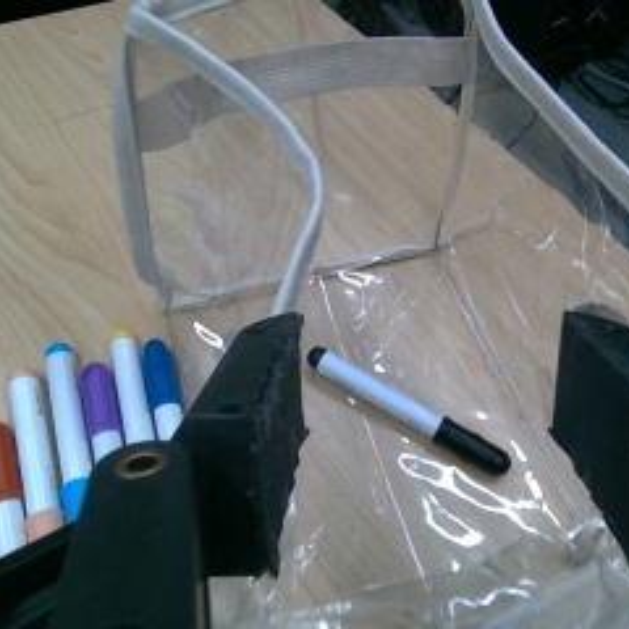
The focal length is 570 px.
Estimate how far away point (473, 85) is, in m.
0.303
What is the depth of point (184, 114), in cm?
24.0
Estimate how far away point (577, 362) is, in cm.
9.3
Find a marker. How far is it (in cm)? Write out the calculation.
Position in the image: (478, 452)
Edge pixels: (309, 353), (507, 468)
Span in pixels = √((507 − 309)² + (468 − 353)²) = 229 px
Actual span ≈ 13.5 cm
Distance from the camera = focal length × actual span ÷ span in pixels = 570 × 13.5 ÷ 229 = 33.6 cm
